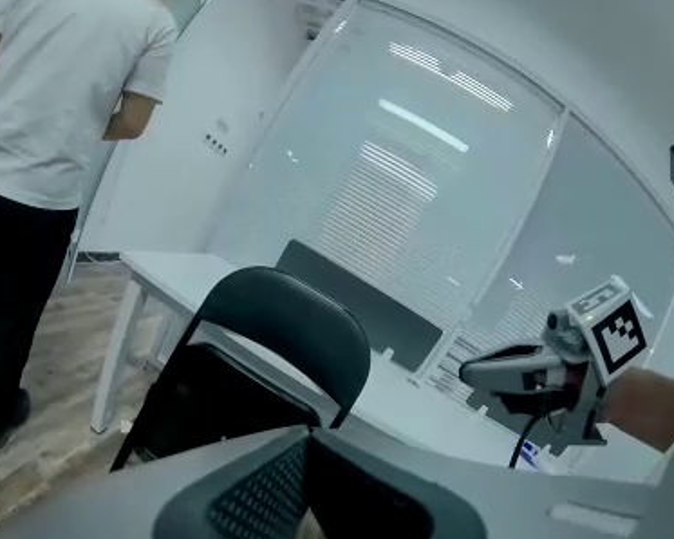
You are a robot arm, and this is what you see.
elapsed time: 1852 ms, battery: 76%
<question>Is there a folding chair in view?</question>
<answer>Yes, there is.</answer>
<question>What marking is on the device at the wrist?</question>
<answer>It has a black and white square marker pattern.</answer>
<question>How much greater is the camera distance to point 490,232 than to the chair near 288,317? Roughly is fine.</question>
<answer>From the viewpoint, point 490,232 is farther than the chair near 288,317 by approximately 53 cm.</answer>
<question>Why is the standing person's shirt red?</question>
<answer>The standing person's shirt is actually white, not red.</answer>
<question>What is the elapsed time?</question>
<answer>1852 ms</answer>
